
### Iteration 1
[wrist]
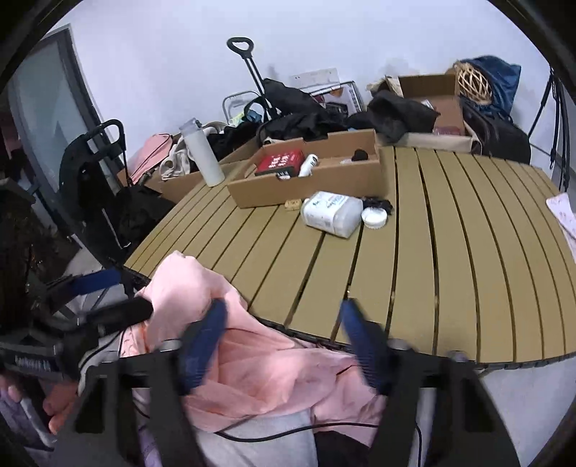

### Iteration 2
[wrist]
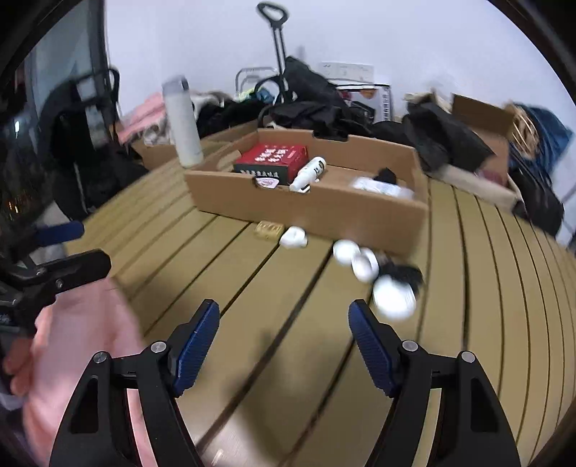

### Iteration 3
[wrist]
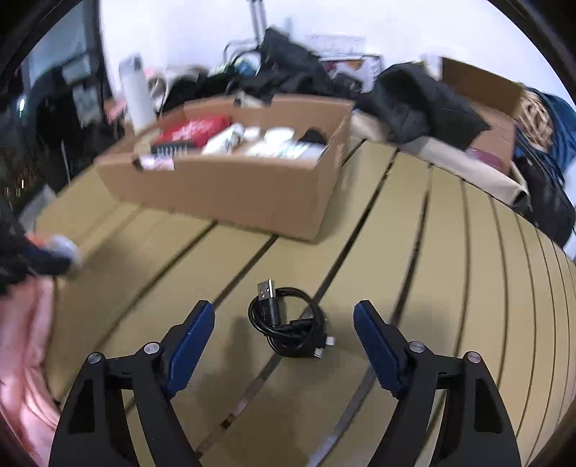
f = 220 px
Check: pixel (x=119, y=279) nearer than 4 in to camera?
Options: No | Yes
No
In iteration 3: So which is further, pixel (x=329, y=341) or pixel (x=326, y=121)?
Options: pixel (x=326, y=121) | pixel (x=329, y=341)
pixel (x=326, y=121)
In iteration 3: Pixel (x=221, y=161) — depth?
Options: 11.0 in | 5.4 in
5.4 in
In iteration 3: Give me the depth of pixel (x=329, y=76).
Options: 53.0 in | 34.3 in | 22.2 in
22.2 in
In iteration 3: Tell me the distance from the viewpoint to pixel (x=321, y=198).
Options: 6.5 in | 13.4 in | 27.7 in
6.5 in
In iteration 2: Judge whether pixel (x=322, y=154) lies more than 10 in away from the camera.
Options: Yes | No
Yes
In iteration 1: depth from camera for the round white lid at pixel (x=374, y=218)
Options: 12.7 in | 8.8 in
12.7 in
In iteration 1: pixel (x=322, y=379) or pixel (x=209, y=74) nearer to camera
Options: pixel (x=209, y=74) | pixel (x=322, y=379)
pixel (x=322, y=379)
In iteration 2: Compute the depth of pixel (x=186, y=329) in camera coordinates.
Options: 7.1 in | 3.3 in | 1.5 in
3.3 in
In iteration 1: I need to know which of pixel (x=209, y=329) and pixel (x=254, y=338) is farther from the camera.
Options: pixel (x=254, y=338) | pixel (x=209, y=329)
pixel (x=254, y=338)
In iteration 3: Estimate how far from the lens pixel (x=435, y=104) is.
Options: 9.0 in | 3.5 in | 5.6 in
9.0 in
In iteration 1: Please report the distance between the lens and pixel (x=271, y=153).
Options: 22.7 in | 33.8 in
22.7 in
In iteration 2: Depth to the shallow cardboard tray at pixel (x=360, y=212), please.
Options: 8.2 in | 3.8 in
8.2 in
